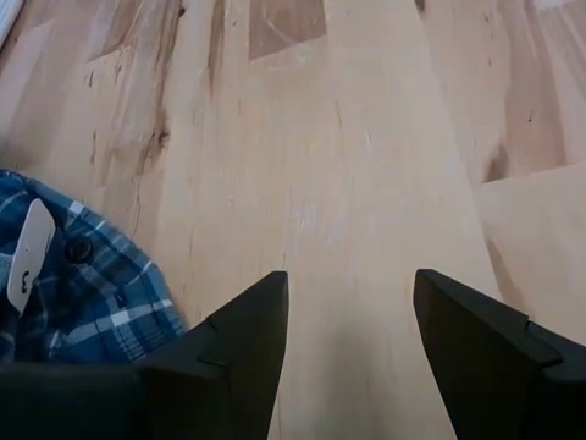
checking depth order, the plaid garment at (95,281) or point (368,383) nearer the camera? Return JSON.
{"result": "point (368,383)"}
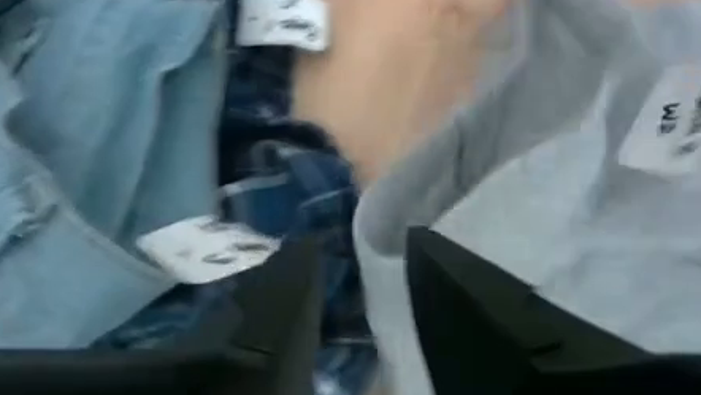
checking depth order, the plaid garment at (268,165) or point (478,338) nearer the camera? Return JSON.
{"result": "point (478,338)"}
